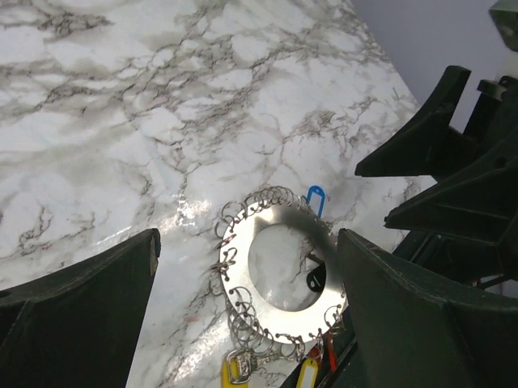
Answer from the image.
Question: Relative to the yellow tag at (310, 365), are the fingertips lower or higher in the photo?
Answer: Higher.

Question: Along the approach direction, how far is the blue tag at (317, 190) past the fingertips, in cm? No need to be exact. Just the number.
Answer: 17

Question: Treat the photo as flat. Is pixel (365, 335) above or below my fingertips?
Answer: Below.

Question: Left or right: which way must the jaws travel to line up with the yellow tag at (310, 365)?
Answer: right

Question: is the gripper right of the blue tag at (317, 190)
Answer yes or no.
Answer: No.

